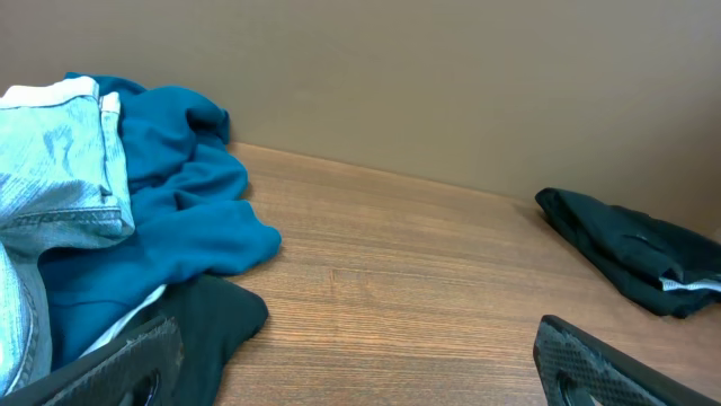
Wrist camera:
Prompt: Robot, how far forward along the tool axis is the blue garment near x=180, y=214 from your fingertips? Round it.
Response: About 9 inches.

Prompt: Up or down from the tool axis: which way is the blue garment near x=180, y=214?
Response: Down.

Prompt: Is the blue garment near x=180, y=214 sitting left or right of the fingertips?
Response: Left.

